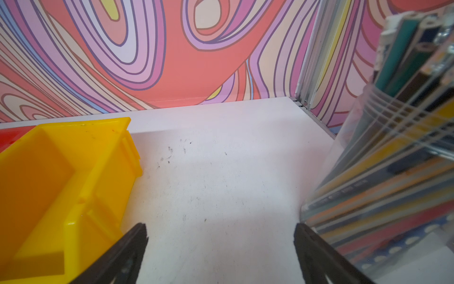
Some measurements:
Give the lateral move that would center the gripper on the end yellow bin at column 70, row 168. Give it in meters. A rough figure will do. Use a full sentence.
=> The side-to-side move that centers the gripper on the end yellow bin at column 70, row 168 is 0.23 m left.
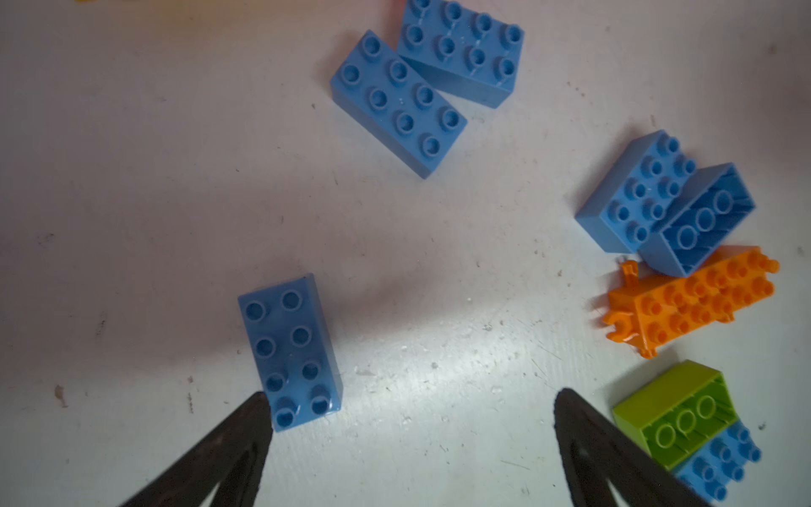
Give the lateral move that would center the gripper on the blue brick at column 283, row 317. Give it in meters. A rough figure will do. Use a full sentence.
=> The side-to-side move that centers the gripper on the blue brick at column 283, row 317 is 0.06 m left.
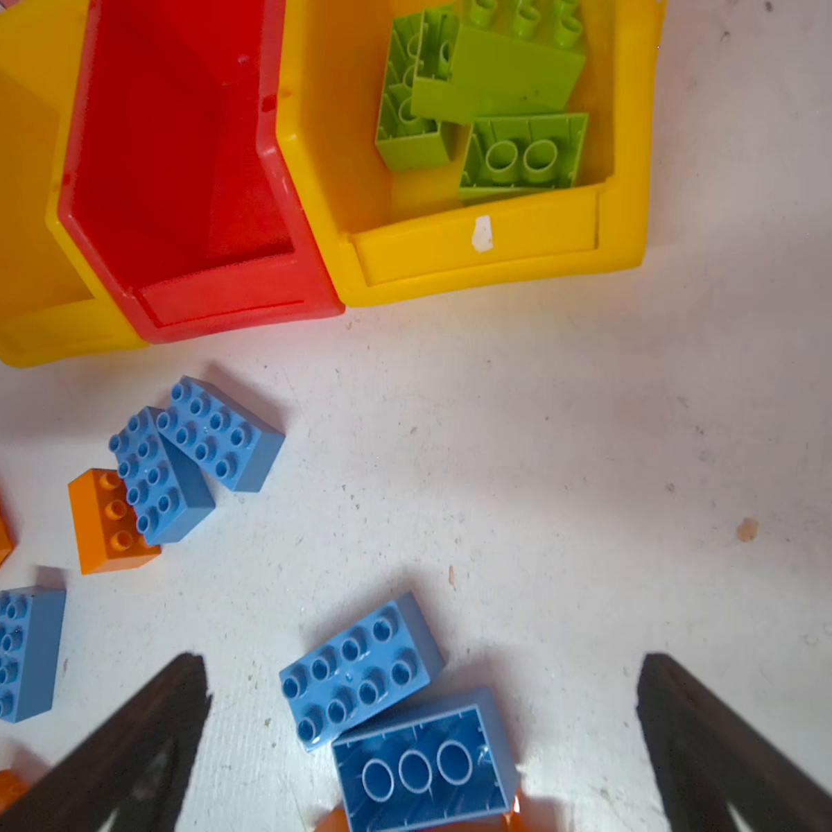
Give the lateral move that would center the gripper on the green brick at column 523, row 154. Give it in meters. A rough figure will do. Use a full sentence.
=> The side-to-side move that centers the gripper on the green brick at column 523, row 154 is 0.04 m right.
